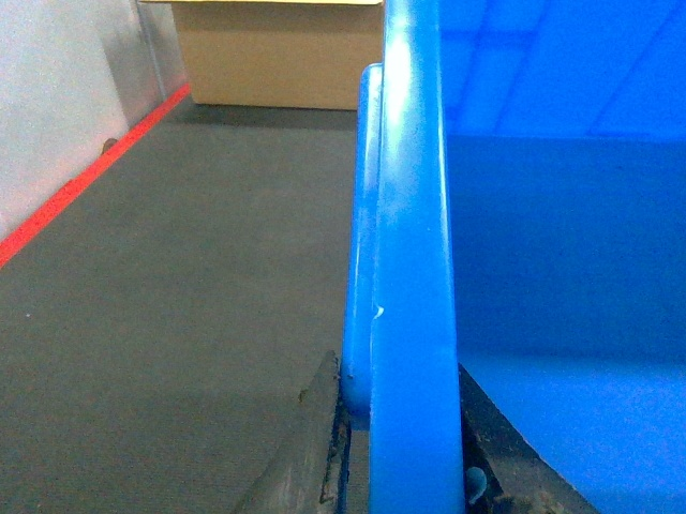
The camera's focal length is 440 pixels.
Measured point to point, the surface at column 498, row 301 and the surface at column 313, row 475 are 20.6 centimeters apart.
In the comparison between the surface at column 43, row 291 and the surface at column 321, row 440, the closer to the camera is the surface at column 321, row 440.
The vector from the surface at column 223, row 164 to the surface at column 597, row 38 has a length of 63.9 centimeters.
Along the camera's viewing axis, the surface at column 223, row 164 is 75.4 centimeters out.
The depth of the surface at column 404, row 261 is 7.8 centimeters.
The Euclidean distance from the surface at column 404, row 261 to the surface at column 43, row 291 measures 59.0 centimeters.
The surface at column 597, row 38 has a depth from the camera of 22.4 centimeters.
